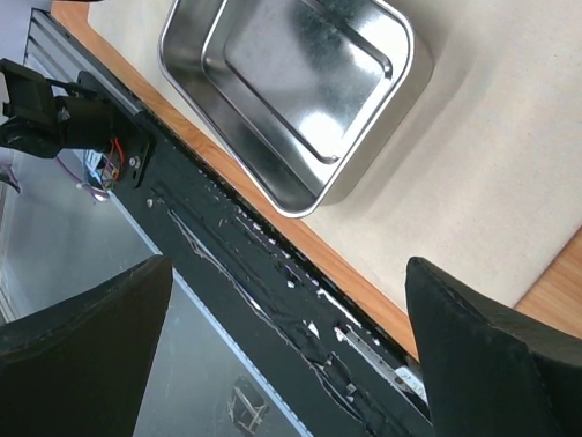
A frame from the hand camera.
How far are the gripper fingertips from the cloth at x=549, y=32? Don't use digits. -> twenty-two centimetres
